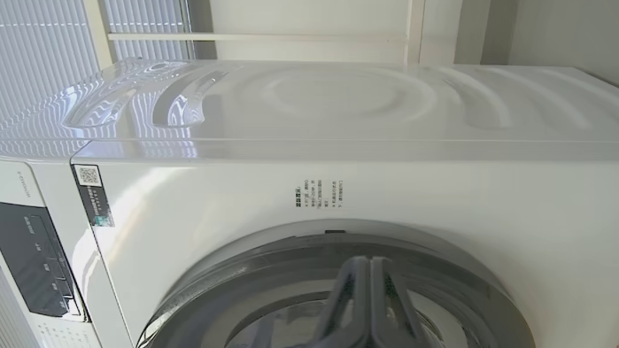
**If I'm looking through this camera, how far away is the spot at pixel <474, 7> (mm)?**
1041 mm or so.

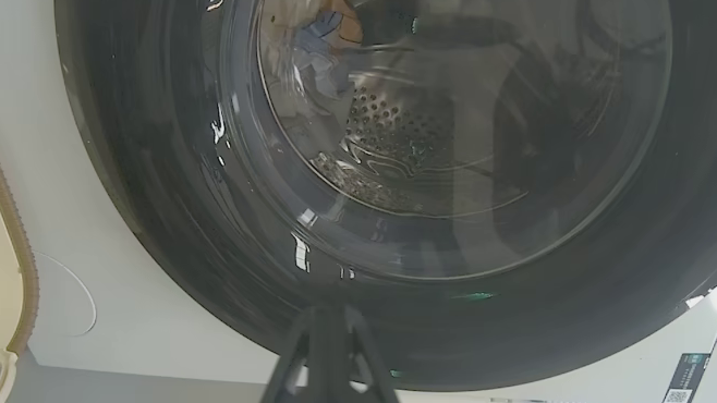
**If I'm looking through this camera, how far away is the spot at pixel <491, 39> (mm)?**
376 mm or so.

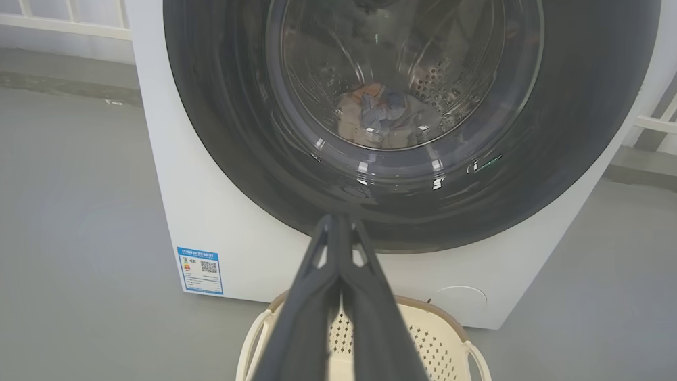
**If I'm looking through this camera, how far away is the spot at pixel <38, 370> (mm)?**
486 mm or so.

